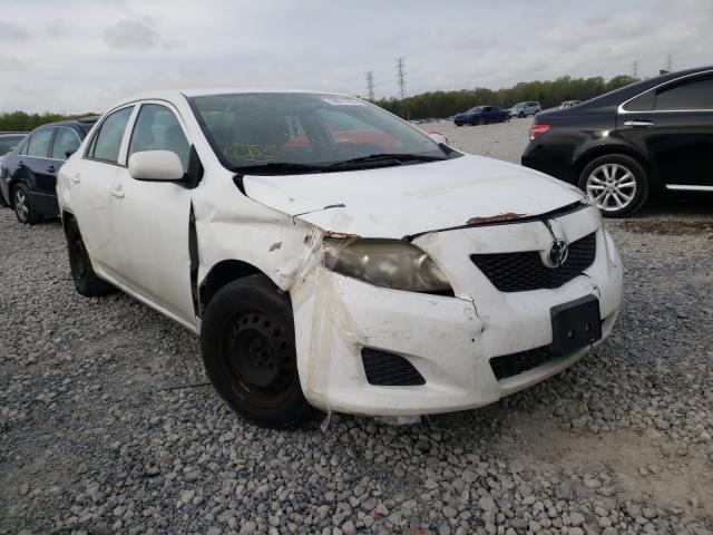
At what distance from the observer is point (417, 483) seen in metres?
2.09

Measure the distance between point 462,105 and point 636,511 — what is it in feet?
254

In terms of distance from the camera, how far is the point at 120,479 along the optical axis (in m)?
2.21

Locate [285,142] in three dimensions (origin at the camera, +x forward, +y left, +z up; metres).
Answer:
(2.84, 0.36, 0.64)

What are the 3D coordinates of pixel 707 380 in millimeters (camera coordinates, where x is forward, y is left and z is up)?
(2666, -1692, -544)

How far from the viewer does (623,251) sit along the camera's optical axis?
490cm

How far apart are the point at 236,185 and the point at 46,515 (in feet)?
4.77

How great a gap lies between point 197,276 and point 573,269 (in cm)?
167

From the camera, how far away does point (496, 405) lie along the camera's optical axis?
257cm

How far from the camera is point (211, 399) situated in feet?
9.12

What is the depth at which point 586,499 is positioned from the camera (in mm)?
1954

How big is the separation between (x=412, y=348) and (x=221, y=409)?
1.22 meters

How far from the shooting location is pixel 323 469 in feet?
7.19

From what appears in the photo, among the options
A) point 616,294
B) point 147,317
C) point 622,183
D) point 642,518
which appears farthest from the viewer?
point 622,183

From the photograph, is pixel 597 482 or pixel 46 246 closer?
pixel 597 482

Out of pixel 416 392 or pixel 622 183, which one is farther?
pixel 622 183

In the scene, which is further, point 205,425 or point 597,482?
point 205,425

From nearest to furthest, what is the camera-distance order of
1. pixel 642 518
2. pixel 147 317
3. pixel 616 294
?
pixel 642 518
pixel 616 294
pixel 147 317

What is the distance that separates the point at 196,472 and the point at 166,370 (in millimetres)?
1034

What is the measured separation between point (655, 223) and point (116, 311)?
5.26 metres

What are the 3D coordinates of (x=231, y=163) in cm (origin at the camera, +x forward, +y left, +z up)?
(256, 58, 48)

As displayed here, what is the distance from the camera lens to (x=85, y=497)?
6.94 ft

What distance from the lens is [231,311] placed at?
2359 millimetres
